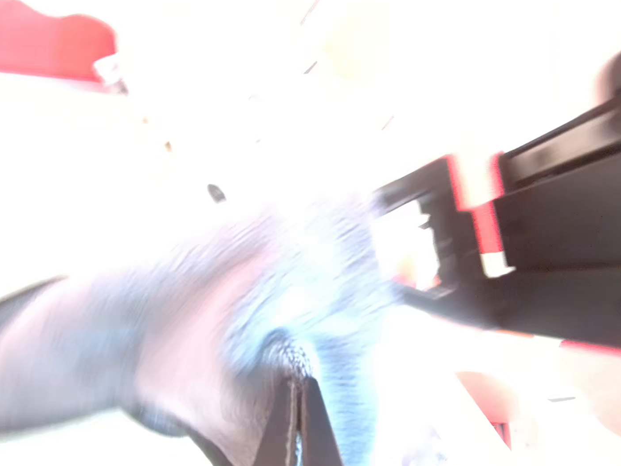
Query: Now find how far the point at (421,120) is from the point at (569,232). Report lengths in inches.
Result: about 17.8 inches
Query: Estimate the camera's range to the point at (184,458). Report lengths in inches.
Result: about 7.5 inches
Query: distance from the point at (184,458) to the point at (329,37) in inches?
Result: about 22.6 inches
